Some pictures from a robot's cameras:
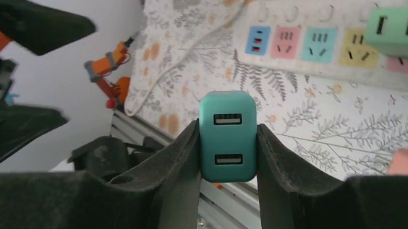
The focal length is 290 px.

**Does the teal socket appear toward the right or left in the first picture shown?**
right

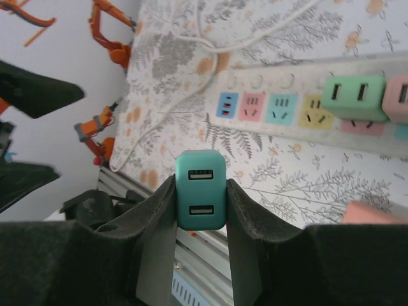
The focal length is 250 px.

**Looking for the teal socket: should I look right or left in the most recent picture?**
right

